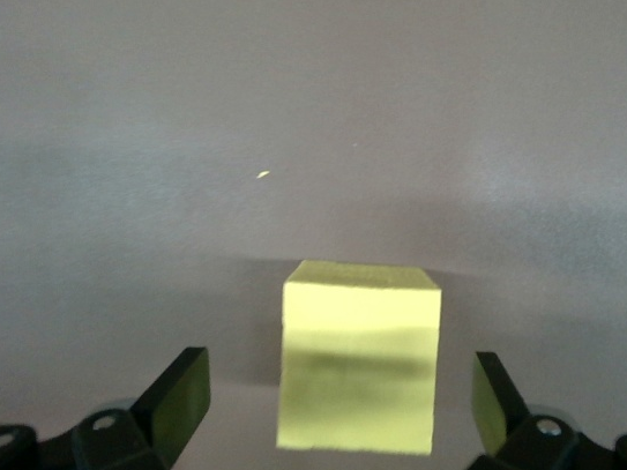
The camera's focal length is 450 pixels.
Aligning the claw with the yellow block in the gripper's own frame takes 0.7 centimeters to the right and 1.8 centimeters up.
From where the picture was taken, the yellow block is about 16.9 centimeters away.
